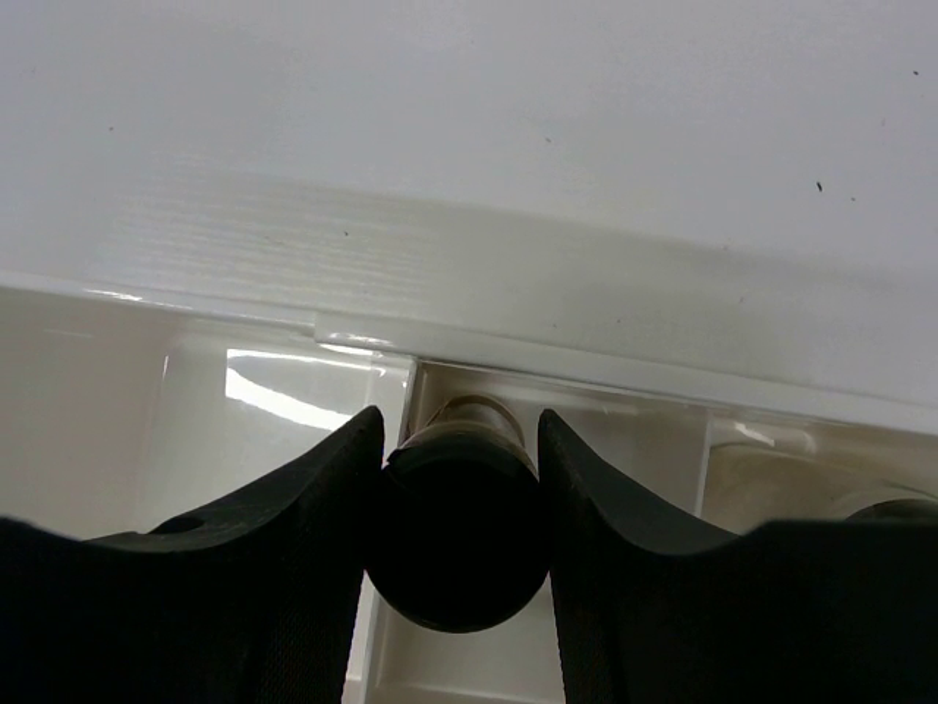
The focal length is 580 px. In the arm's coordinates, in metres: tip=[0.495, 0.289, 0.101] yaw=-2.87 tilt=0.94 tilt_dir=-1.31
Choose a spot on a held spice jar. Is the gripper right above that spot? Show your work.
Held spice jar: pixel (458, 558)
Where the gripper would land: (459, 421)
Offset right in the picture ≈ 0.002 m
Offset up in the picture ≈ -0.024 m
Picture right, in the arm's axes = (cos(yaw), sin(yaw)) = (cos(-2.87), sin(-2.87)) = (-0.963, -0.268)
Picture up, in the arm's axes = (-sin(yaw), cos(yaw)) = (0.268, -0.963)
Move = offset right × picture right + offset up × picture up = 0.002 × (-0.963, -0.268) + (-0.024) × (0.268, -0.963) = (-0.008, 0.023) m
Goal = tip + move = (0.495, 0.289) + (-0.008, 0.023) = (0.487, 0.312) m
Length of the move = √((-0.008)² + 0.023²) = 0.024 m
Lined up (within 0.02 m)? 0.024 ≥ 0.02, so no
